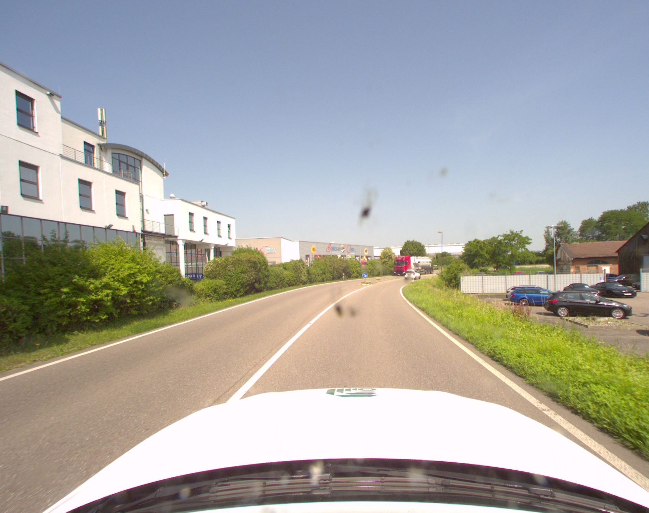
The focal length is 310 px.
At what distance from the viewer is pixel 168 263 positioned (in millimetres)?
11064

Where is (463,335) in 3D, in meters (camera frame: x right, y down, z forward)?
(3.23, 1.81, 6.80)

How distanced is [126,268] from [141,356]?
4.22 meters

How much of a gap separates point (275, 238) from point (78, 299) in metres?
42.0

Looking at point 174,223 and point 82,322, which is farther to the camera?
point 174,223

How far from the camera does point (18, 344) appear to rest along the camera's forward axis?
258 inches

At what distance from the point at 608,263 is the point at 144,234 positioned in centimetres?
6921

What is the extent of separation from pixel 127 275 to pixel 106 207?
21.2 meters

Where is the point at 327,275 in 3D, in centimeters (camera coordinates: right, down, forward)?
(49, 251, 4049)

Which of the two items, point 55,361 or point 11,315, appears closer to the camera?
point 55,361

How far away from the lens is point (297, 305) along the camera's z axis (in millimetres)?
14375

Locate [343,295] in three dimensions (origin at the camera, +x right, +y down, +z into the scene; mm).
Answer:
(1360, 2565, 20386)

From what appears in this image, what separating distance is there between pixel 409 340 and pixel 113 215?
28.4 meters

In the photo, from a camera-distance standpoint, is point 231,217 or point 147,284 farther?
point 231,217

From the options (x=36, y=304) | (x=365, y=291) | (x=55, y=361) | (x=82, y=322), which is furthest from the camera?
(x=365, y=291)

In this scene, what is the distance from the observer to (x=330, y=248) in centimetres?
6465

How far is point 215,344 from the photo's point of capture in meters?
6.72

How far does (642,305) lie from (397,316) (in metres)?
24.4

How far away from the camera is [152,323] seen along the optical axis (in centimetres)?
901

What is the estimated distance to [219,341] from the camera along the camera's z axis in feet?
22.8

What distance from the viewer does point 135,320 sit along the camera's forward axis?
9.63 m

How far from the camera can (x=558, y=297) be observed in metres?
18.2

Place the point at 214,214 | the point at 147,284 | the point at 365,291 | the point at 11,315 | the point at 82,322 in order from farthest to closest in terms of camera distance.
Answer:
the point at 214,214
the point at 365,291
the point at 147,284
the point at 82,322
the point at 11,315
